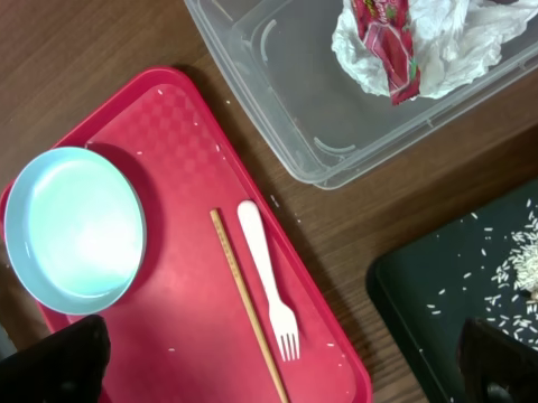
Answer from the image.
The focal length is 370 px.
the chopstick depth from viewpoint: 372 millimetres.
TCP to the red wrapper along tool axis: 246 millimetres.
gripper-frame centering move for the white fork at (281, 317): Left 2 millimetres, down 181 millimetres.
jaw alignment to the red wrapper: Right 83 millimetres, up 61 millimetres.
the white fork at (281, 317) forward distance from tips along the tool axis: 205 millimetres.
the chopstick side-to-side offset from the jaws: Left 71 millimetres.
